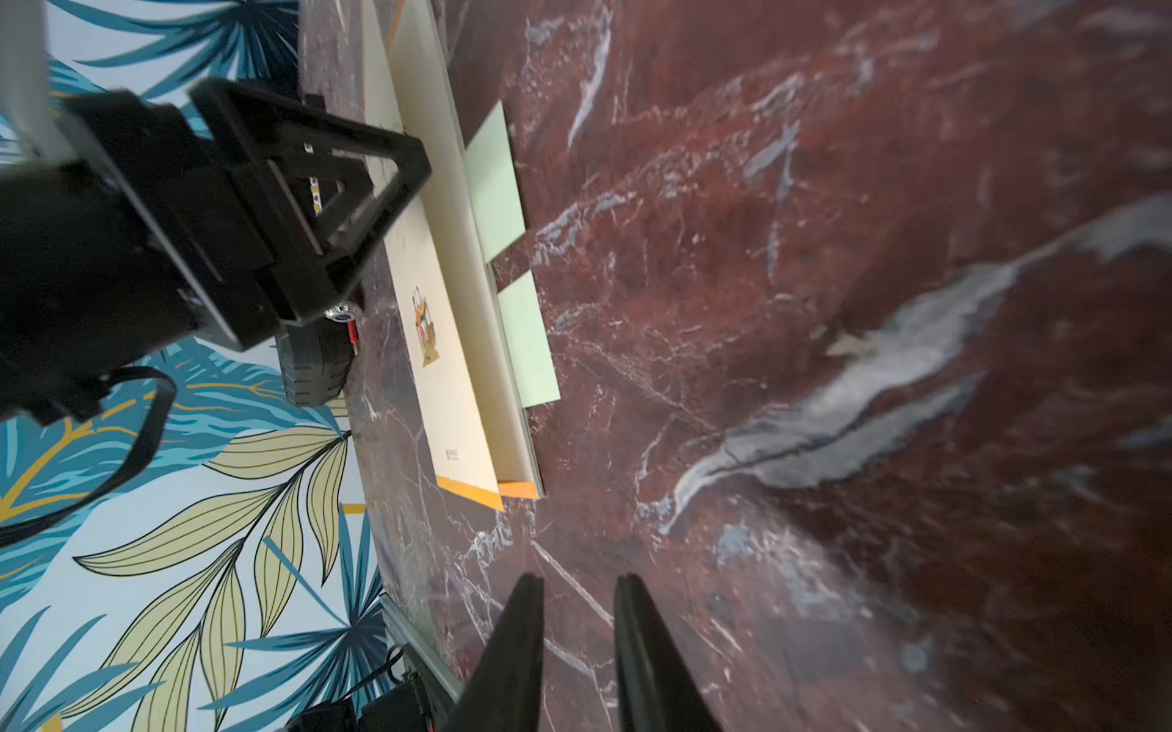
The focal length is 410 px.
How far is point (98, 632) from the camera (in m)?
0.54
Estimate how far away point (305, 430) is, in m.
0.71
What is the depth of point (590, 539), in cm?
16.6
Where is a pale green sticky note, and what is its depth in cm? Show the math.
Location: (531, 357)
Opposite edges: (513, 283), (541, 403)
Size in pixels = √((541 - 513)² + (403 - 283)²) = 123 px
Actual size ≈ 5.1 cm
Depth = focal length × actual size / size in pixels = 410 × 5.1 / 123 = 17.0 cm
